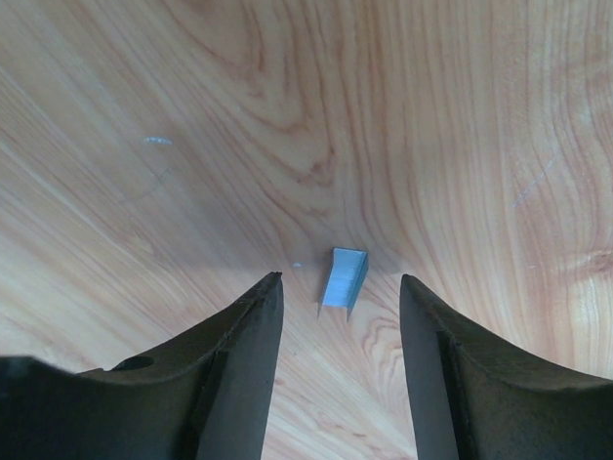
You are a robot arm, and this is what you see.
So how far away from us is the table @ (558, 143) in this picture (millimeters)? Estimated at 111mm.
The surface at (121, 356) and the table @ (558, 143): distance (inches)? The distance is about 8.4in.
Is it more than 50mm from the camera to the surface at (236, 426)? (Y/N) Y.
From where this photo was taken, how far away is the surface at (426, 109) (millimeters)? Estimated at 108mm.
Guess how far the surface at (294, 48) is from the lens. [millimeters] Looks like 100mm.
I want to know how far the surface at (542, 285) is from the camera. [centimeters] Its depth is about 15.7cm.
